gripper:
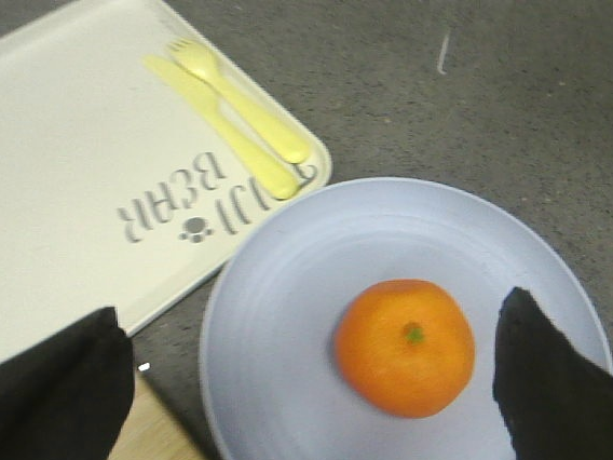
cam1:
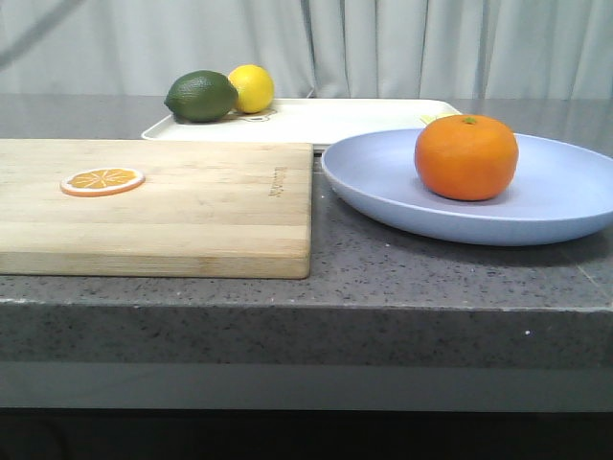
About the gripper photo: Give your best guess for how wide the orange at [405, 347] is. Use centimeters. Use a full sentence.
The real width of the orange at [405, 347] is roughly 6.9 cm.
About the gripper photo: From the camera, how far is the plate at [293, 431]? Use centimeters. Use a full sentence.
The plate at [293, 431] sits 29.2 cm from the camera.
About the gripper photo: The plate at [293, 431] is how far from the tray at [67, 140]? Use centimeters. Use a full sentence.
The distance from the tray at [67, 140] to the plate at [293, 431] is 26.3 cm.
